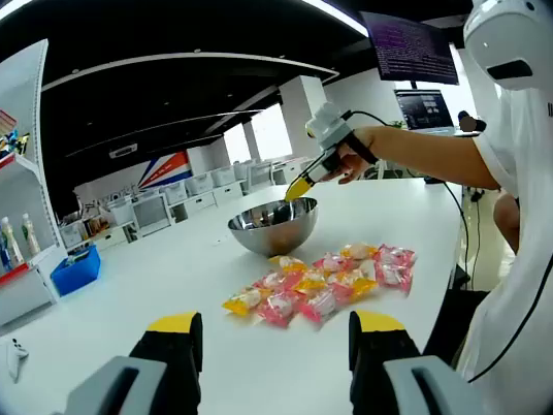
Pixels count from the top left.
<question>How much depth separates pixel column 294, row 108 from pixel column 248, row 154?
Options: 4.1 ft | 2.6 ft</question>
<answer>4.1 ft</answer>
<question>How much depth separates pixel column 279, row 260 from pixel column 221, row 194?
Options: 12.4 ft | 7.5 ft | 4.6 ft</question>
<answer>7.5 ft</answer>
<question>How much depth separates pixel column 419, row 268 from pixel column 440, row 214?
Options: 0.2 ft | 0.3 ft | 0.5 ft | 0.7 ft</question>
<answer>0.5 ft</answer>
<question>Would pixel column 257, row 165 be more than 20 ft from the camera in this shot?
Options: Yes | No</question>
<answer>No</answer>
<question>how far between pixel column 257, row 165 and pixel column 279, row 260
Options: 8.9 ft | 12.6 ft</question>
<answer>8.9 ft</answer>
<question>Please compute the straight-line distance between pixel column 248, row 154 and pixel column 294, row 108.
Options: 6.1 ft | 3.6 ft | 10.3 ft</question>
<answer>6.1 ft</answer>
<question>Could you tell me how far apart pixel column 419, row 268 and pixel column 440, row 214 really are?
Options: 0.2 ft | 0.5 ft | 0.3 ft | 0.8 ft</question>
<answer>0.8 ft</answer>
